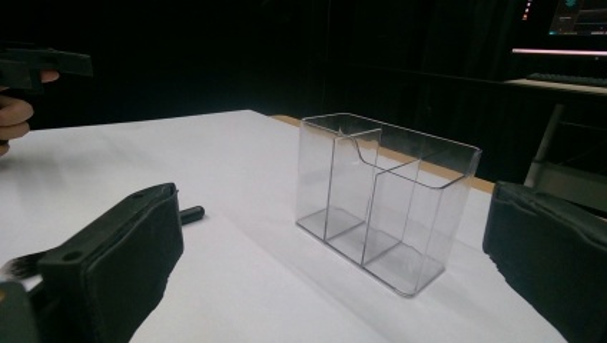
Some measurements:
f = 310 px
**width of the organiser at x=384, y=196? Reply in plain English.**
That'd be about 131 mm.

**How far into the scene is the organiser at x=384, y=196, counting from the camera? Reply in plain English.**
It's roughly 209 mm from the lens.

